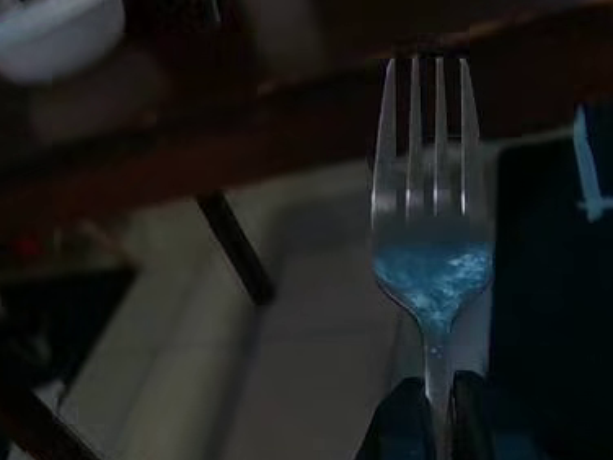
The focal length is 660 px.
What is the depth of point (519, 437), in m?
0.08
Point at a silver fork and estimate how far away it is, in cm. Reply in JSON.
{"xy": [432, 221], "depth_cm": 12.5}
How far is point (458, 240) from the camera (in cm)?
12.2
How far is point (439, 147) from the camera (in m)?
0.13
